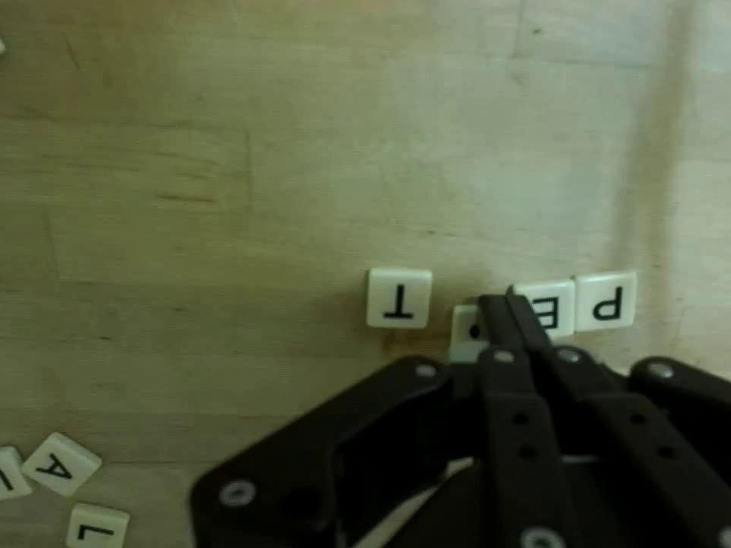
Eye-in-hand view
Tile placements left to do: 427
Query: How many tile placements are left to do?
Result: 427 placements
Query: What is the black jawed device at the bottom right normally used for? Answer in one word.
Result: Gripping
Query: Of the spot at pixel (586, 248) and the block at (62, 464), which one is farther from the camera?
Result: the block at (62, 464)
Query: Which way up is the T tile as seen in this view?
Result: Upside down
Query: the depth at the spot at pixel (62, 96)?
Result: 0.15 m
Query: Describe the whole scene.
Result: Cream-coloured letter tiles with black letters lie on a light wooden surface. A black gripper reaches in from the bottom right, partly covering a tile near the ones marked T, E and P. More tiles, including an A and an L, are scattered at the lower left.
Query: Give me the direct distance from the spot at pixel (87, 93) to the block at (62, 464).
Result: 0.12 m
